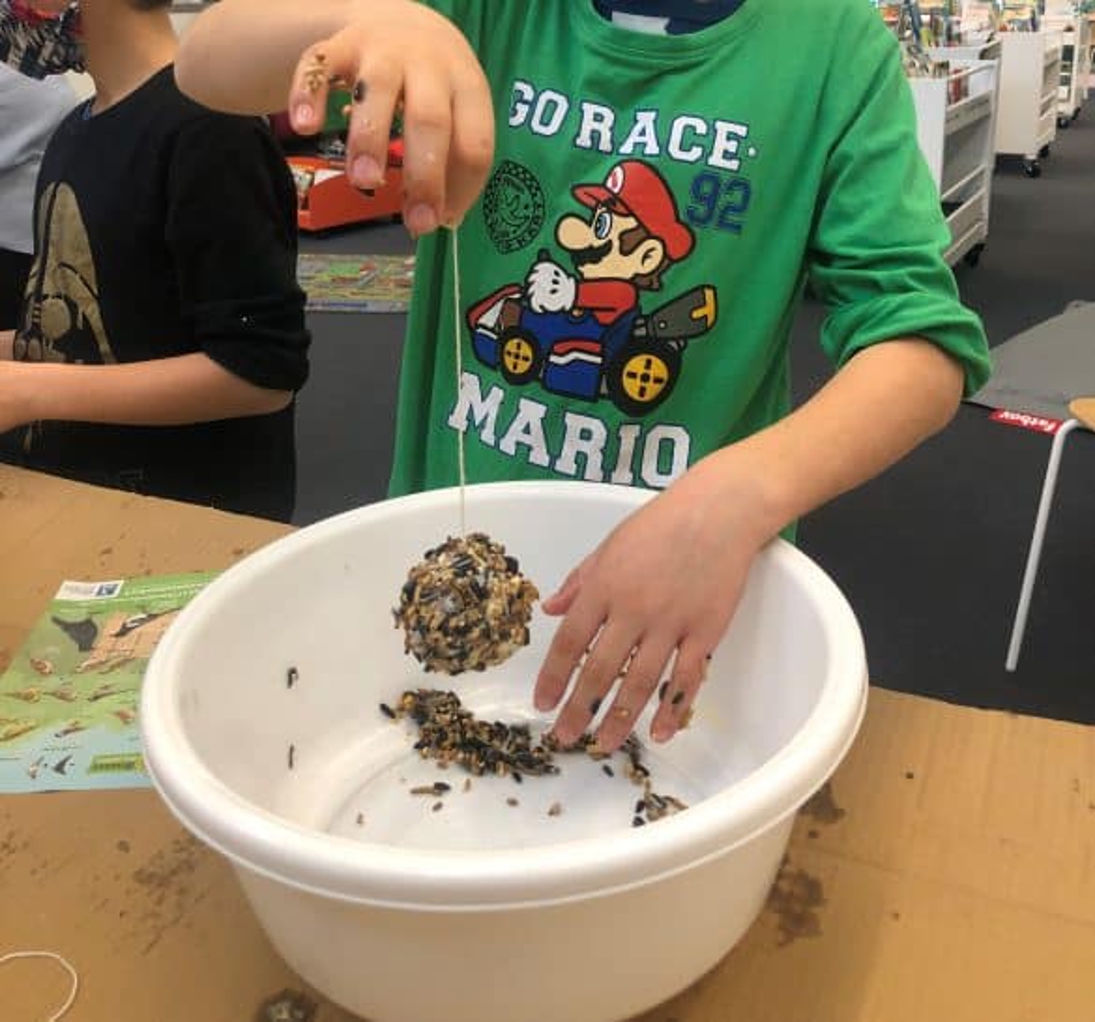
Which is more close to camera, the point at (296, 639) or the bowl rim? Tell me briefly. That's the bowl rim.
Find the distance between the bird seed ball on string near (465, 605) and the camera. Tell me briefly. It's 88.5 centimeters away.
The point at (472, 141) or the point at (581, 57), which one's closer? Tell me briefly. The point at (472, 141) sits closer.
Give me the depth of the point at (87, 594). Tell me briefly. Close to 111.7 centimeters.
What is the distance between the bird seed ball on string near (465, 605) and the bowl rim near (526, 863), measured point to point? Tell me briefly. Around 22.6 centimeters, point to point.
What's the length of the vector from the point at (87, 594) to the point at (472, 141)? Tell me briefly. Around 48.0 centimeters.
